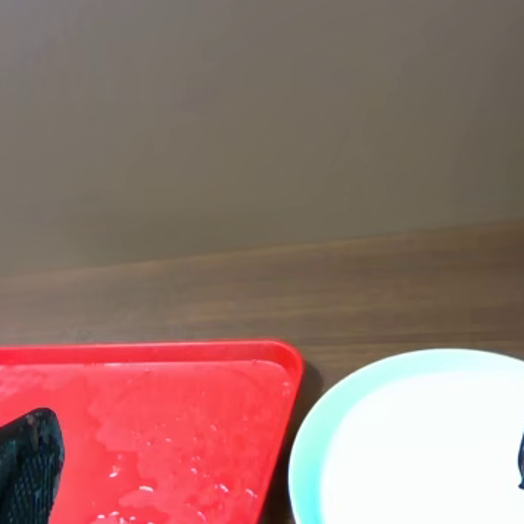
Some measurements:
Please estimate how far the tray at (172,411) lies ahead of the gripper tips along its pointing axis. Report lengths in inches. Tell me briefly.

9.0 inches more.

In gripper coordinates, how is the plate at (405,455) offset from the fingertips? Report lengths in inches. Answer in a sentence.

Shift 2.8 inches to the right, 6.6 inches down and 5.9 inches forward.

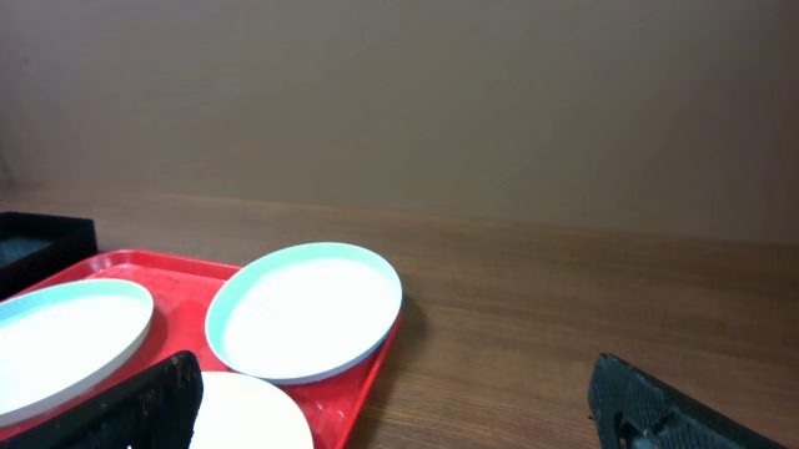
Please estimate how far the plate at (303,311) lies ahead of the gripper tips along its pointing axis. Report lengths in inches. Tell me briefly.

10.3 inches more.

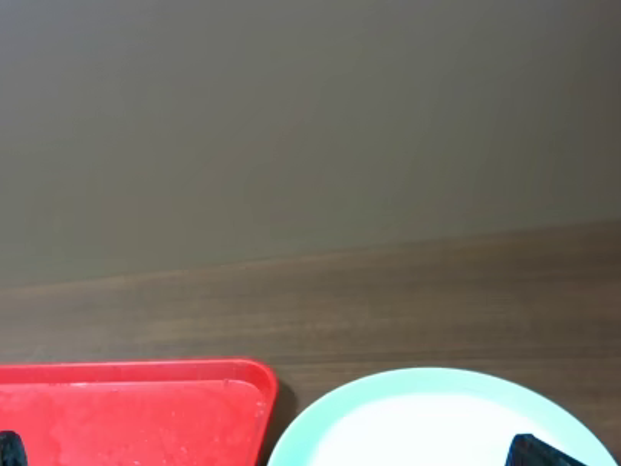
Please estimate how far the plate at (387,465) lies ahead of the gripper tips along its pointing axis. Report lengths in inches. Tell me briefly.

6.3 inches more.

